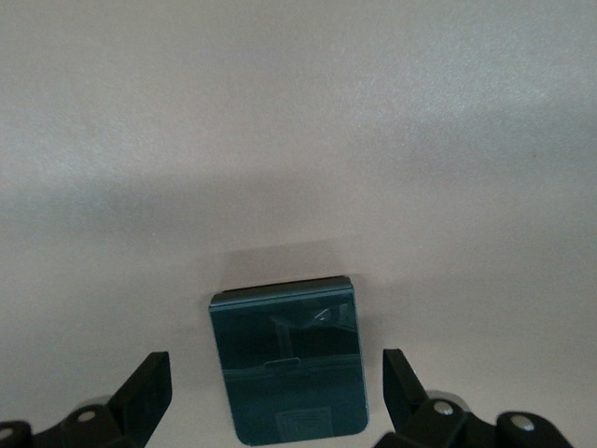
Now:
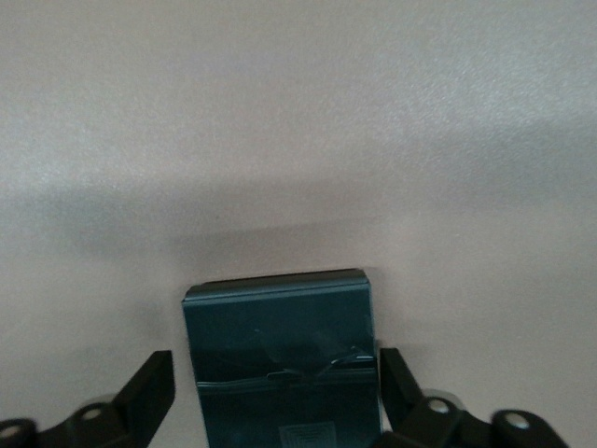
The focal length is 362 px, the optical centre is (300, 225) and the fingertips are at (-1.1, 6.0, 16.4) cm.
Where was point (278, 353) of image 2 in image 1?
[283, 346]
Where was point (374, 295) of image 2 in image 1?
[357, 296]
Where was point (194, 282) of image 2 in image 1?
[216, 290]
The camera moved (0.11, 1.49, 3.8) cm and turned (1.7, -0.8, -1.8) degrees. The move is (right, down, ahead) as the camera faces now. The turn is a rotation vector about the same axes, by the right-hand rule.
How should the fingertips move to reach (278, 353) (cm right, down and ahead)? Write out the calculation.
Match in image 1: (283, 346)
Lens distortion: small
Corrected for the turn = (283, 346) rotated by (-1.7, 0.8, 1.8) degrees = (284, 357)
Disparity in x = 284 - 278 = 6 px, too small to triangulate
Depth ≈ 13.6 cm
Right of the camera = (x - centre x) * depth / focal length = (278 - 300) * 13.6 / 362 = -0.8 cm
Down from the camera = (y - centre y) * depth / focal length = (353 - 225) * 13.6 / 362 = 4.8 cm
From the fingertips = (right, down, depth) - fingertips = (-0.8, 4.8, 13.6) - (-1.1, 6.0, 16.4) = (0.3, -1.2, -2.8) cm
Between the fingers? maybe
